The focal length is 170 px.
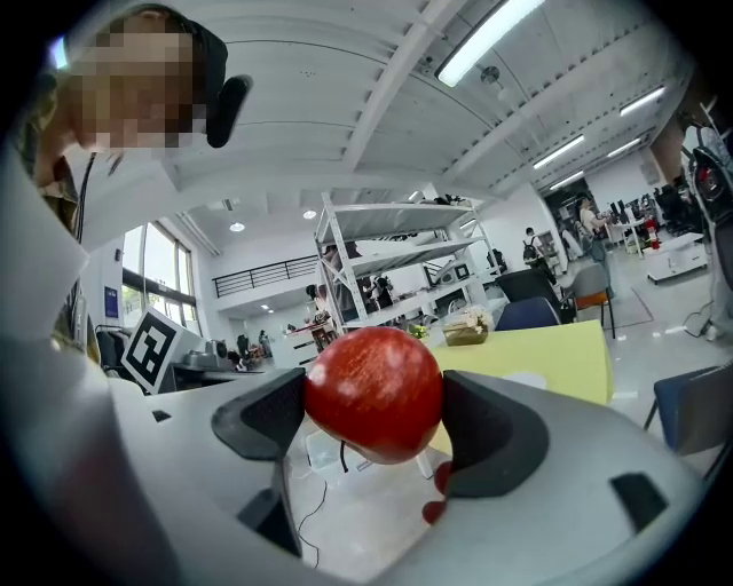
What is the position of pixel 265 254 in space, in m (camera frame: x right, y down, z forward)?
(-4.243, -1.328, 6.251)

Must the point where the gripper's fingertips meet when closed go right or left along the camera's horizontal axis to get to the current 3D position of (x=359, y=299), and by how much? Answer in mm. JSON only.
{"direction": "left", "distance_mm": 70}

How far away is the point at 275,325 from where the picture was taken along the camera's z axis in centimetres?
775.6

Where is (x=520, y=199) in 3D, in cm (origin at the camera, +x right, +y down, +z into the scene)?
(432.4, -255.6, 377.2)

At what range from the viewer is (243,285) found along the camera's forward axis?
5.88 meters

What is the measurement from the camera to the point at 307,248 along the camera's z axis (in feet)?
22.90

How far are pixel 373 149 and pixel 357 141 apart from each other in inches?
17.33

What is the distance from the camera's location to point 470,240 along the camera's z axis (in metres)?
1.79

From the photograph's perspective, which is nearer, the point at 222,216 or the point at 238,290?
the point at 222,216

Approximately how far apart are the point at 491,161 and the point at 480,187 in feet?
3.31

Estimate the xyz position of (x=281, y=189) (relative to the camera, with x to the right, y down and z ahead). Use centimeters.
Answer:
(-101.6, -111.2, 167.6)

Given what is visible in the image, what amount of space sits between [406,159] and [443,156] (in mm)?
682

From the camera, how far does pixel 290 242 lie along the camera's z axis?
6.70 meters

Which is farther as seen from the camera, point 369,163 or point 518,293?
point 369,163

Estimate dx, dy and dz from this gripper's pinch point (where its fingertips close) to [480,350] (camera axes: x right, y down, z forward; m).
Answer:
(0.512, 0.239, 0.593)

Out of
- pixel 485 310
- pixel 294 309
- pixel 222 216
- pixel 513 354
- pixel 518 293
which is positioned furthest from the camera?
pixel 294 309

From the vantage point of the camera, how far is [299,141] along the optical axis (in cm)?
141.7

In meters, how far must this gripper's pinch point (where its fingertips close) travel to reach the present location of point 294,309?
9.00

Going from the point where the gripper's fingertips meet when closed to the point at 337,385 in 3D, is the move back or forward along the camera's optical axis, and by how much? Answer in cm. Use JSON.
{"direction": "back", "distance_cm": 3.3}

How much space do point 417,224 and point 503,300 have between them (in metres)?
1.46

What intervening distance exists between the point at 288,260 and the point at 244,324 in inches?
157.75

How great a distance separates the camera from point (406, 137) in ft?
5.80

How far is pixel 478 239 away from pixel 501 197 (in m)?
3.72

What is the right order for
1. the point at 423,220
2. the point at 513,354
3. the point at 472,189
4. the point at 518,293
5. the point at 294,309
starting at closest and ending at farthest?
the point at 513,354
the point at 518,293
the point at 423,220
the point at 472,189
the point at 294,309

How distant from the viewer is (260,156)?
4.562 ft

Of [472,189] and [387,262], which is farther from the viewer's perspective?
[472,189]

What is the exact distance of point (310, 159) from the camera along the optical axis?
1716 mm
